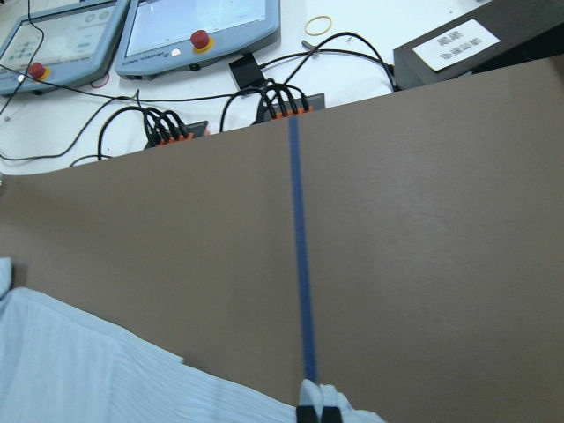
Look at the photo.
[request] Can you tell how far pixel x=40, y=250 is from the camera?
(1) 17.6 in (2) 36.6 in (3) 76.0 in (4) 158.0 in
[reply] (1) 17.6 in
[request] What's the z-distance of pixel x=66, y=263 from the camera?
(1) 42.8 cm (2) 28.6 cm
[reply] (1) 42.8 cm
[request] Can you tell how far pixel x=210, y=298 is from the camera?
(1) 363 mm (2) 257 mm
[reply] (1) 363 mm
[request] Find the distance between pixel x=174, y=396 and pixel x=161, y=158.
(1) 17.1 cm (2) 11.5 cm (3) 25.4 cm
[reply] (3) 25.4 cm
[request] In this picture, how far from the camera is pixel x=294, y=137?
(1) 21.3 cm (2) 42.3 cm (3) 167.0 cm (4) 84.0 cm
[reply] (2) 42.3 cm
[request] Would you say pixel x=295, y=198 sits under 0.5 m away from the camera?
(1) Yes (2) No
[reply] (1) Yes
